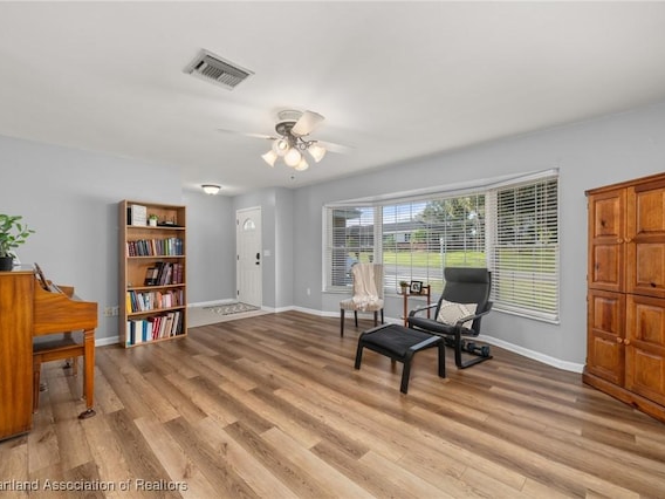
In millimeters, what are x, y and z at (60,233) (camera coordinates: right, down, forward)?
(-3336, -194, 3956)

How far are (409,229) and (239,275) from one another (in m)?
4.20

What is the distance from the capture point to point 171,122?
3.13 m

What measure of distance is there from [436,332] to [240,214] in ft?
17.2

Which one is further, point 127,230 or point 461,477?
point 127,230

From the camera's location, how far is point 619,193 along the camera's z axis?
7.90ft

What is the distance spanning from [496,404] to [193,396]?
2.49m

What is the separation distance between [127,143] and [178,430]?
10.8 feet

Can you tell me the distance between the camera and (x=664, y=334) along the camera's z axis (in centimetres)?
209

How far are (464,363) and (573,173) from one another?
2274mm

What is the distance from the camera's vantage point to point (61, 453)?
1.94 meters

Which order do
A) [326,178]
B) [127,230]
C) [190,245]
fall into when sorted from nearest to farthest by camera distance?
[127,230] → [326,178] → [190,245]

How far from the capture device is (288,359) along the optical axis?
11.4 feet

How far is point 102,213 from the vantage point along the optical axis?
13.9 ft

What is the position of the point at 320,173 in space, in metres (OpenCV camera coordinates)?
(-0.19, -1.28, 5.18)

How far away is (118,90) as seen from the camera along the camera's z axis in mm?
2520

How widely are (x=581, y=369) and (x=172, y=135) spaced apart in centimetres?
495

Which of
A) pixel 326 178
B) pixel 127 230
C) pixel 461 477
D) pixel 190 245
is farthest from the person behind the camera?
pixel 190 245

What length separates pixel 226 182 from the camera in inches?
226

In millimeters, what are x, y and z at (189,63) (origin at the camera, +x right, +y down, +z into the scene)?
(-967, -1262, 2135)

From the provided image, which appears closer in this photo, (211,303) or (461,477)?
(461,477)

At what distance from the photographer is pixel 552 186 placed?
324cm

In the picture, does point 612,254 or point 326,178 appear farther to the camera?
point 326,178
